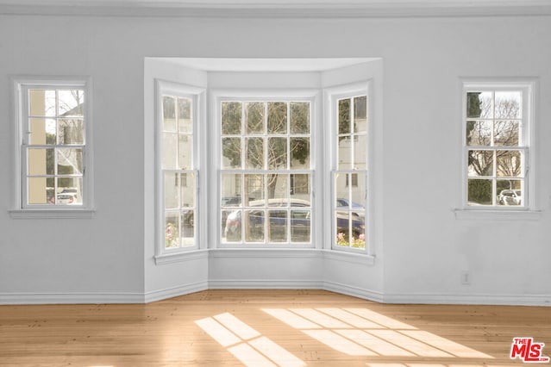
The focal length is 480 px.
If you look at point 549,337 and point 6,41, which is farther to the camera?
point 6,41

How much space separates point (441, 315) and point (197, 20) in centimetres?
371

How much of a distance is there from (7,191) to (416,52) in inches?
171

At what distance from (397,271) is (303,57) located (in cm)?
238

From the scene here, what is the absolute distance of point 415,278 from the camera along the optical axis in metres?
4.82

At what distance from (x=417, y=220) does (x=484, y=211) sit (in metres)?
0.67

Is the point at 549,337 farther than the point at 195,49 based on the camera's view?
No

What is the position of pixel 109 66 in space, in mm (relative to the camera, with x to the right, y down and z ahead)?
(-1662, -1173, 4774)

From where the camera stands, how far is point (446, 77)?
15.6 ft

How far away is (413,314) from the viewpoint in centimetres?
441

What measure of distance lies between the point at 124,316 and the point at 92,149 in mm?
1681

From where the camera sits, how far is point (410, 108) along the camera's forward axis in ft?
15.7

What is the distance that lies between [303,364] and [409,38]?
3.32 metres

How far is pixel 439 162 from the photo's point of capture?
15.7ft

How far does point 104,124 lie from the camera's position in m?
4.78

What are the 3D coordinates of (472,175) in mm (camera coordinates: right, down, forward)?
(2023, -84, 4869)

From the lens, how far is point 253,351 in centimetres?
353

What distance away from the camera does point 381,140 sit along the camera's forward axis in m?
4.82

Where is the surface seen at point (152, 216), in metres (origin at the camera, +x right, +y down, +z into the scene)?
(-1.28, 0.34, 4.94)

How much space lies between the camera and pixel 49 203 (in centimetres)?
486
